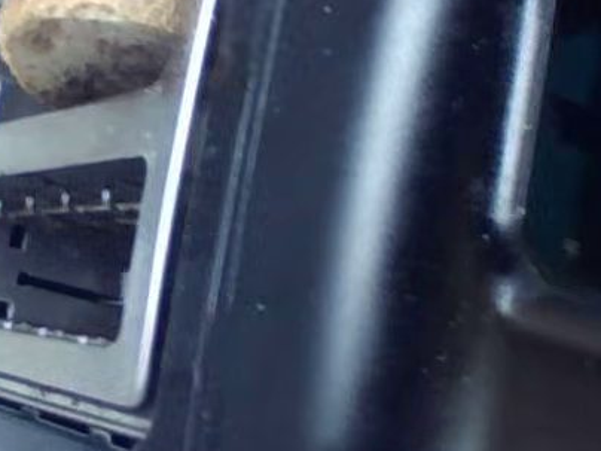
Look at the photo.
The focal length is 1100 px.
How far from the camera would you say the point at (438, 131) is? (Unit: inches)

I'd say 7.8 inches.

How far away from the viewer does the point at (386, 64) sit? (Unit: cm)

20.3 centimeters.

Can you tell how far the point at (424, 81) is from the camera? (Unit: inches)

Somewhere near 7.9 inches.

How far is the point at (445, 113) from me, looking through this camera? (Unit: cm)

That's 19.8 centimeters.

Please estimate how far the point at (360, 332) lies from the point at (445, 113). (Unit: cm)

Estimated: 4.0 centimeters.

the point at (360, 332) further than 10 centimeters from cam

Yes

